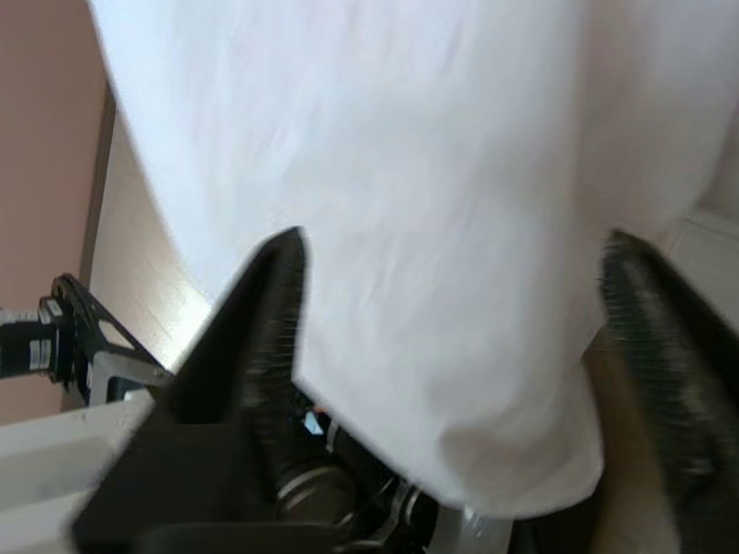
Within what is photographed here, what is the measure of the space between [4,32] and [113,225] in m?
0.69

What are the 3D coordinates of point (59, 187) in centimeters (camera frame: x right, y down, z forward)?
(-111.0, -32.2, 220.0)

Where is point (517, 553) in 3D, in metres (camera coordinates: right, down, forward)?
(0.154, 0.288, 0.607)

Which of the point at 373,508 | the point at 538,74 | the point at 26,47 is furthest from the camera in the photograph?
the point at 26,47

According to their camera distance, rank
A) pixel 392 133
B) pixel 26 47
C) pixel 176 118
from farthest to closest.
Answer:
pixel 26 47 > pixel 176 118 > pixel 392 133

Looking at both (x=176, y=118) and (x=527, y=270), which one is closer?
(x=527, y=270)

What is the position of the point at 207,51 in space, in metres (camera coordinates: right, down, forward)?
(-0.056, -0.078, 0.209)

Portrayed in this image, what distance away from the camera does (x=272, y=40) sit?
0.19 meters

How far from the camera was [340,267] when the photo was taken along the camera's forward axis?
20.3cm

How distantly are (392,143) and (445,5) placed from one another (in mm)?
40

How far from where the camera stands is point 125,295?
7.068 feet

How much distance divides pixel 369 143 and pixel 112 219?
2.29 metres

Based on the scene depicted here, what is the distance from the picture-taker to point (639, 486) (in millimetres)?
723

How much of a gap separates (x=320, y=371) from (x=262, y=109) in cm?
10.3

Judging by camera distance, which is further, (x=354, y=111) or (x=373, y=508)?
(x=373, y=508)

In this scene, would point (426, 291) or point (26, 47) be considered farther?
point (26, 47)

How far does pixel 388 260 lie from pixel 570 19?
0.09 metres

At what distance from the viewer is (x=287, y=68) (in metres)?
0.18

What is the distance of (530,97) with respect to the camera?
14.4 centimetres

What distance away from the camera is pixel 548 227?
16.3 cm

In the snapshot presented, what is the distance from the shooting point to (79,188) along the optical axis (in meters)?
2.26

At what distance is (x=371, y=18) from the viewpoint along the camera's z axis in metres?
0.16

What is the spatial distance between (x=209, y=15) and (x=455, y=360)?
143 mm
